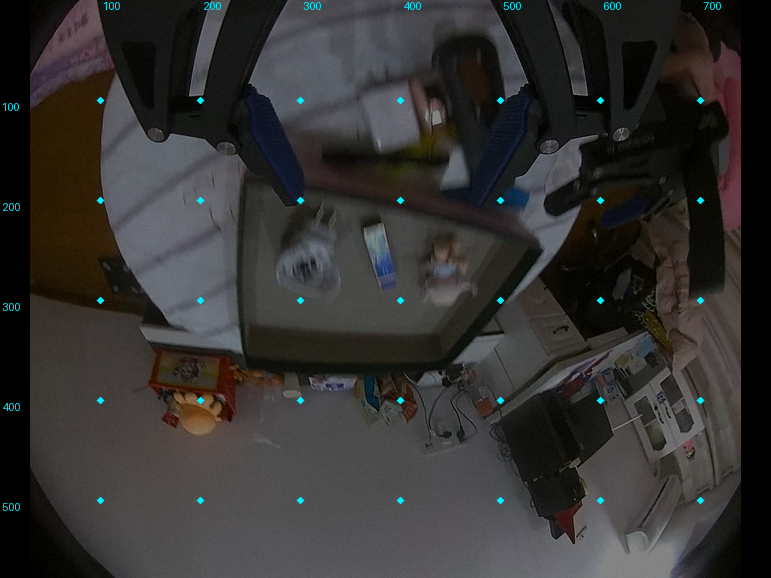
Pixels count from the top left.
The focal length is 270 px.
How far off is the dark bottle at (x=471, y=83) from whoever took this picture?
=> 0.125 m from the camera.
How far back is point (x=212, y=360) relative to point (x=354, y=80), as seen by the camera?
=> It's 0.678 m deeper.
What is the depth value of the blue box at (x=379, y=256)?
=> Depth: 0.259 m.
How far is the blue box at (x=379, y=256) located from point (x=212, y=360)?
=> About 0.897 m.
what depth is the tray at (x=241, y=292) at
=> About 0.218 m.
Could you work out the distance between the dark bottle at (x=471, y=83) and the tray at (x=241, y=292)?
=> About 0.237 m apart.
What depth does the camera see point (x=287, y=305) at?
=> 0.301 m.
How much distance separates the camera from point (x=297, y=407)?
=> 1.027 m, roughly.
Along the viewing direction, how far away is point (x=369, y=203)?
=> Looks like 0.175 m.
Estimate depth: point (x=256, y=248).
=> Around 0.236 m.
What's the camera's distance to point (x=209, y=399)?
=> The camera is 0.753 m from point (x=209, y=399).
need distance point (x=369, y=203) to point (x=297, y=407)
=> That's roughly 1.076 m.
